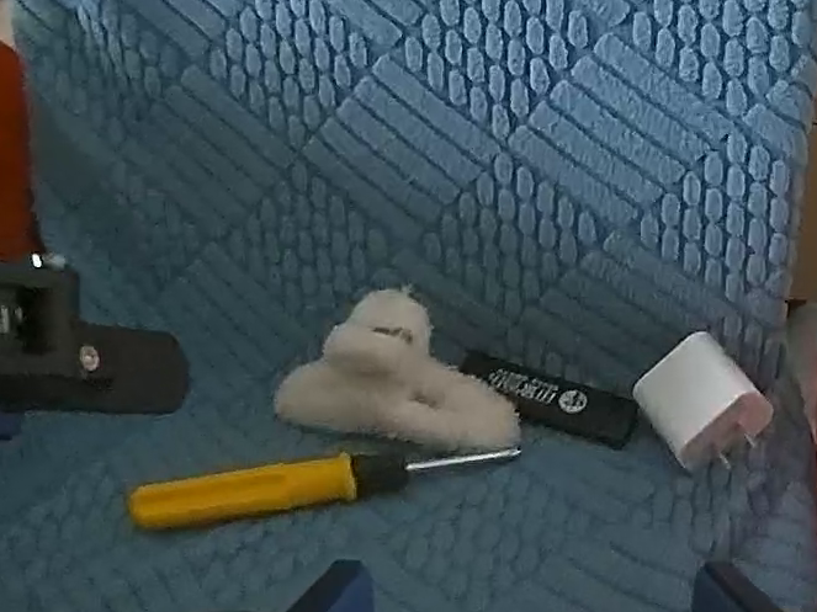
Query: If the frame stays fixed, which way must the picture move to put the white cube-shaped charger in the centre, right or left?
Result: Left.
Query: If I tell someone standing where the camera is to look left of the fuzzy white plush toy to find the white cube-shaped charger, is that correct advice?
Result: No.
